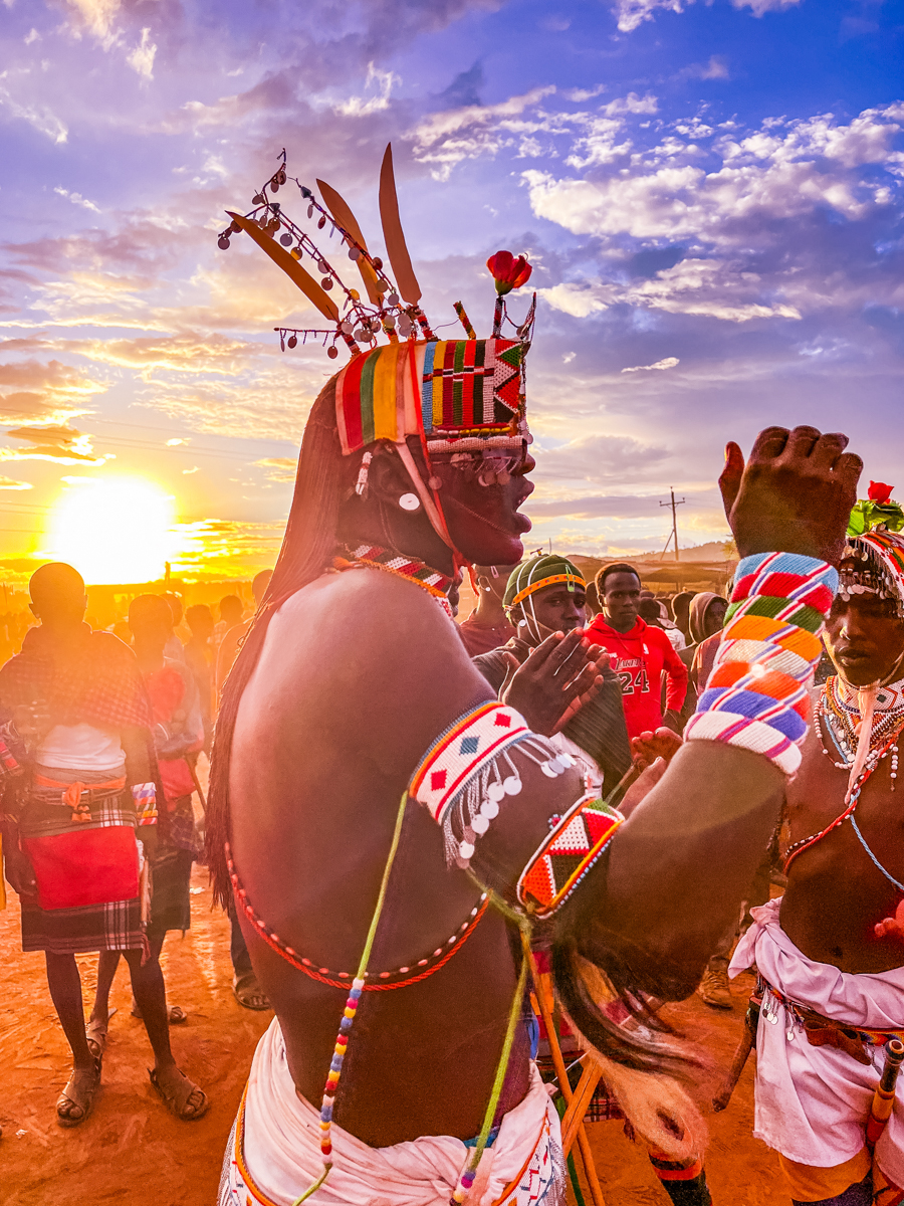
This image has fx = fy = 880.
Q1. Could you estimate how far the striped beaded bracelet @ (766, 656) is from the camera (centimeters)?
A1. The depth is 69.9 centimetres.

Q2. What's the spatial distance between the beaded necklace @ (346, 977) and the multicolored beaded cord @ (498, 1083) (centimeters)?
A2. About 19.2 centimetres, straight-line.

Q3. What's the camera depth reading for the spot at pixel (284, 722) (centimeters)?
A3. 75.1 centimetres, roughly.

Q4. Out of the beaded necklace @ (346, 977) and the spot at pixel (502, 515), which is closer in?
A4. The beaded necklace @ (346, 977) is in front.

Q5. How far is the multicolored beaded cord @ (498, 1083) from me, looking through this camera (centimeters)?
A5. 82.7 centimetres, roughly.

